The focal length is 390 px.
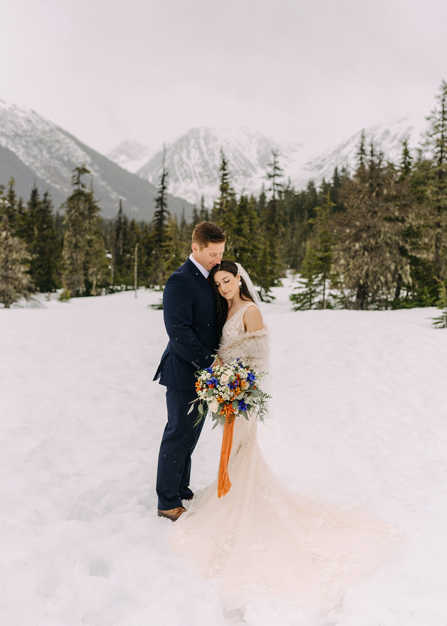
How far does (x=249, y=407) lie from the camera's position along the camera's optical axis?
385 cm

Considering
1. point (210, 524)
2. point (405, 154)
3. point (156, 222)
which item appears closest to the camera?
point (210, 524)

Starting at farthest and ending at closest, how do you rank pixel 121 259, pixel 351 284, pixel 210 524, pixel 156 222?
pixel 121 259 → pixel 156 222 → pixel 351 284 → pixel 210 524

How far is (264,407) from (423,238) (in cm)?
1798

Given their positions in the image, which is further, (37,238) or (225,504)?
(37,238)

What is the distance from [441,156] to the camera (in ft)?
65.0

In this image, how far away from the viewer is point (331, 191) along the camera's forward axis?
77188 millimetres

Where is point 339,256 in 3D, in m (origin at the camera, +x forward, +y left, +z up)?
(19.72, -5.91, 2.88)

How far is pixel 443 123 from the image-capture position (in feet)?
65.8

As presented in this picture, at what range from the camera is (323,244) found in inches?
871

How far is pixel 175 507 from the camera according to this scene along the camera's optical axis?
4398mm

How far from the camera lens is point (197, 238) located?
4.11 metres

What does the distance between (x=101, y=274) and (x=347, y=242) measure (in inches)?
1012

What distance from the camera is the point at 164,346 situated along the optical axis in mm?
13164

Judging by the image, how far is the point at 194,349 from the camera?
4047mm

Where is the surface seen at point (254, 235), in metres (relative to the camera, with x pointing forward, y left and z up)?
(25.59, -2.01, 5.13)

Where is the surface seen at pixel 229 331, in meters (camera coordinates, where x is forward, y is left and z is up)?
(4.21, -0.07, -0.20)

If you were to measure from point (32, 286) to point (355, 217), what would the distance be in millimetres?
18177

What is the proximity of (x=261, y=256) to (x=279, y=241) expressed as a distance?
19509mm

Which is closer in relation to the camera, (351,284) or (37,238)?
(351,284)

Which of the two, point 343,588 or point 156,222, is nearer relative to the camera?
point 343,588

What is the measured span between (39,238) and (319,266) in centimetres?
2835

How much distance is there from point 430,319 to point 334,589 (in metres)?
13.0
